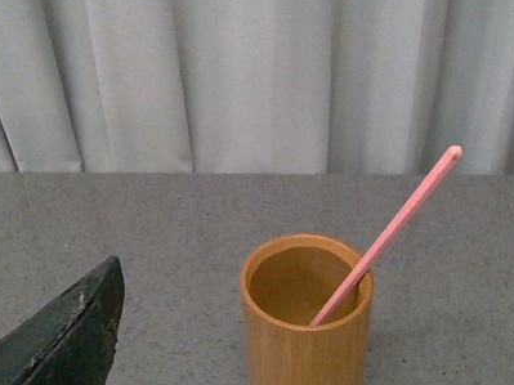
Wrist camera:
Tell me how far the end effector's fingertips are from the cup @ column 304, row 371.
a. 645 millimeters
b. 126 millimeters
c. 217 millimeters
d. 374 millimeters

c

